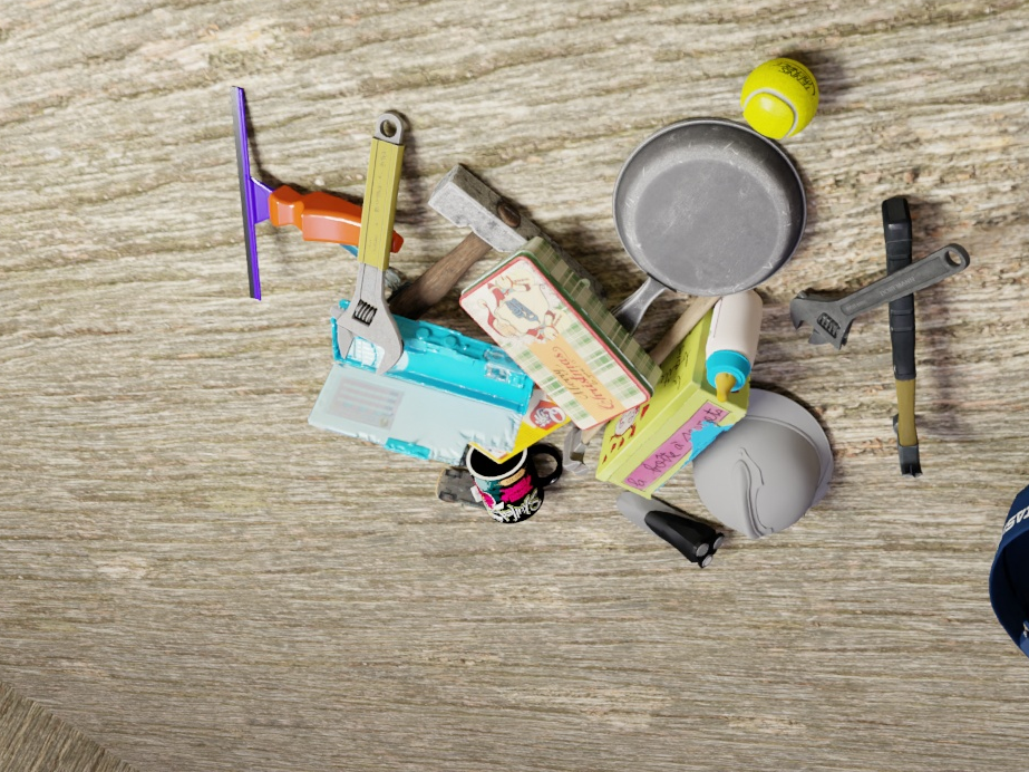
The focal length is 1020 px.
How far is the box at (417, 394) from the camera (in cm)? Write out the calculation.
Opposite edges: (332, 351), (529, 409)
Actual size ≈ 22.3 cm
Size in the image = √((529 - 332)² + (409 - 351)²) = 205 px
Depth = focal length · actual size / size in the image = 1020 · 22.3 / 205 = 111.0 cm
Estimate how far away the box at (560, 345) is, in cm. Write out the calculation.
Opposite edges: (497, 265), (634, 407)
Actual size ≈ 20.5 cm
Size in the image = √((634 - 497)² + (407 - 265)²) = 197 px
Depth = focal length · actual size / size in the image = 1020 · 20.5 / 197 = 106.1 cm
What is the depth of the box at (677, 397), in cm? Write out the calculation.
Opposite edges: (709, 341), (595, 473)
Actual size ≈ 19.7 cm
Size in the image = √((709 - 595)² + (473 - 341)²) = 174 px
Depth = focal length · actual size / size in the image = 1020 · 19.7 / 174 = 115.5 cm
